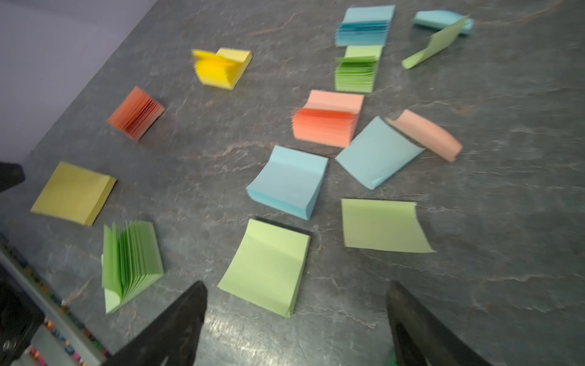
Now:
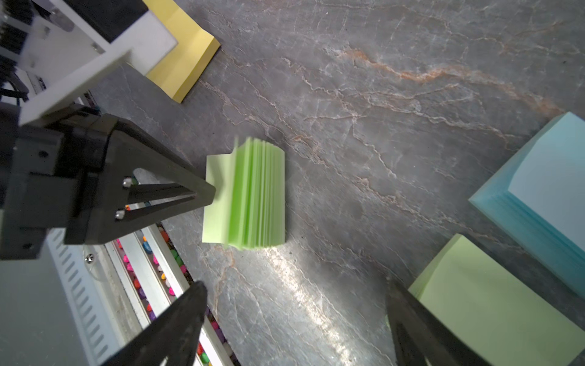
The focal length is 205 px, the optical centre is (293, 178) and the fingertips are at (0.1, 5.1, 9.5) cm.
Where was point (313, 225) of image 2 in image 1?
[184, 257]
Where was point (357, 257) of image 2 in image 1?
[211, 262]
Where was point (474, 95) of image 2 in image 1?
[248, 152]
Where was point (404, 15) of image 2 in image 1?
[211, 129]
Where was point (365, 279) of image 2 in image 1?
[217, 273]
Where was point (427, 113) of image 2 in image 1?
[230, 168]
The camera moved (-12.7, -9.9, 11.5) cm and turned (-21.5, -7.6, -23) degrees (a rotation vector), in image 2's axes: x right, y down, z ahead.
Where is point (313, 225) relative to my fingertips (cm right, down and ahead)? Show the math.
Match in image 1: (184, 257)
Lens distortion: small
Corrected for the turn = (184, 257) rotated by (21.5, 7.6, 23) degrees = (214, 138)
Disparity in x = 214 - 313 = -99 px
Pixels from centre = 214 - 293 = -79 px
Depth = (focal length × move right - pixels from centre × move ahead) / disparity = (205 × (-12.7) - (-79) × 11.5) / (-99) = (-2603.5 - (-908.5)) / (-99) = -1695 / (-99) = 17.1 cm
Right of the camera ≈ 1.7 cm
Down from the camera ≈ 3.7 cm
Offset = (right, down, depth) - fingertips = (1.7, 3.7, 17.1) - (0.1, 5.1, 9.5) = (1.6, -1.4, 7.6) cm
Would the fingertips close on that exact spot? no
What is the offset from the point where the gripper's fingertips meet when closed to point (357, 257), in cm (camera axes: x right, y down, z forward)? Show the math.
Match in image 1: (211, 262)
Lens distortion: small
Corrected for the turn = (211, 262) rotated by (21.5, 7.6, 23) degrees = (235, 152)
Disparity in x = 235 - 357 = -122 px
Pixels from centre = 235 - 293 = -58 px
Depth = (focal length × move right - pixels from centre × move ahead) / disparity = (205 × (-12.7) - (-58) × 11.5) / (-122) = (-2603.5 - (-667)) / (-122) = -1936.5 / (-122) = 15.9 cm
Right of the camera ≈ 4.9 cm
Down from the camera ≈ 5.7 cm
Offset = (right, down, depth) - fingertips = (4.9, 5.7, 15.9) - (0.1, 5.1, 9.5) = (4.8, 0.6, 6.4) cm
Would the fingertips close on that exact spot? no
